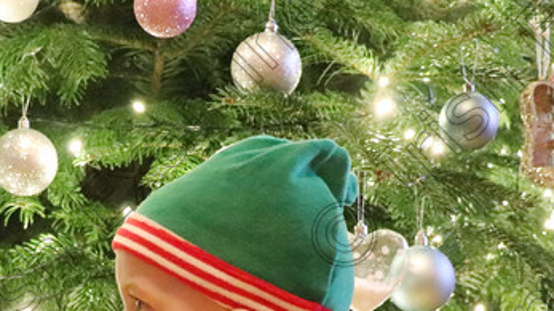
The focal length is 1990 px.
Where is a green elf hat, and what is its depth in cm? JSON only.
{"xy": [259, 233], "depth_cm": 135.2}
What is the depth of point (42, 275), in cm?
225.1
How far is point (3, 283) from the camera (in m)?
2.30
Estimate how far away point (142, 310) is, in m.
1.39
